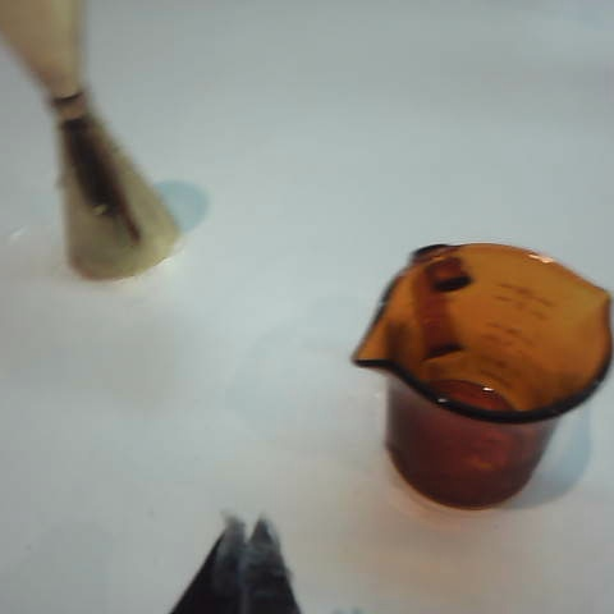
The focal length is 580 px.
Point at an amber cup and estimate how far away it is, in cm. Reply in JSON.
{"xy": [491, 338], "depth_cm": 18.9}
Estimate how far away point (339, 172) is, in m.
0.298
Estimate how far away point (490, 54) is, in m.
0.365
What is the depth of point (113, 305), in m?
0.249
